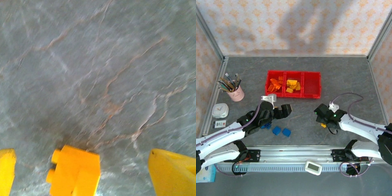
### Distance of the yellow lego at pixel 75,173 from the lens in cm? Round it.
10cm

